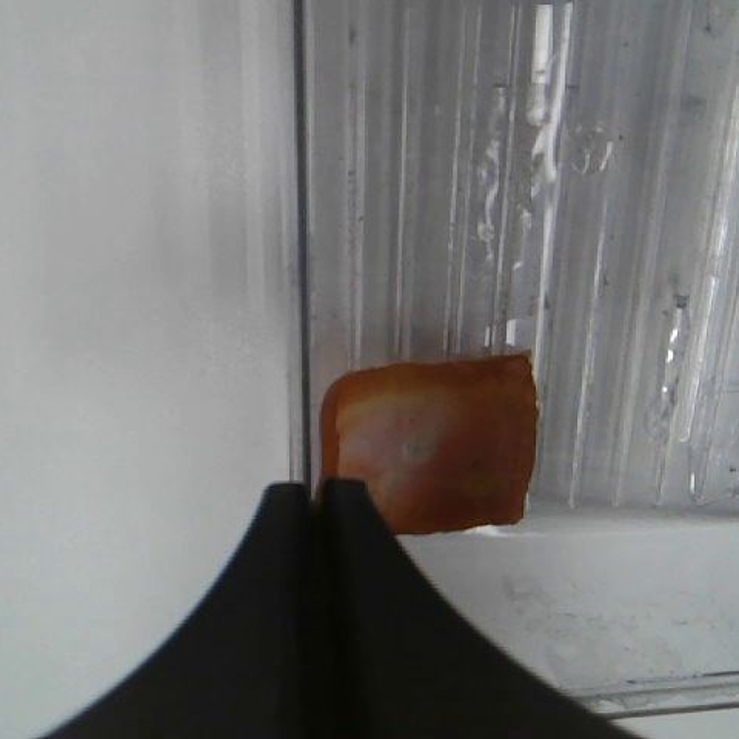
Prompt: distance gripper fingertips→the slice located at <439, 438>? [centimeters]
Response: approx 6.6 cm

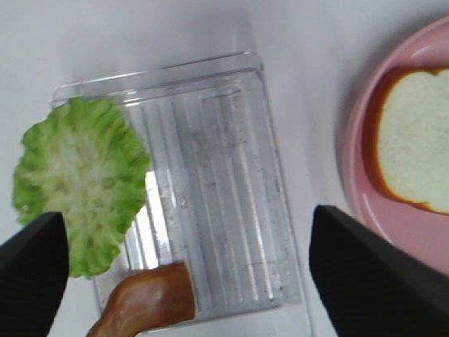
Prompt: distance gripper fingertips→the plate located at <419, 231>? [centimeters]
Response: approx 25.0 cm

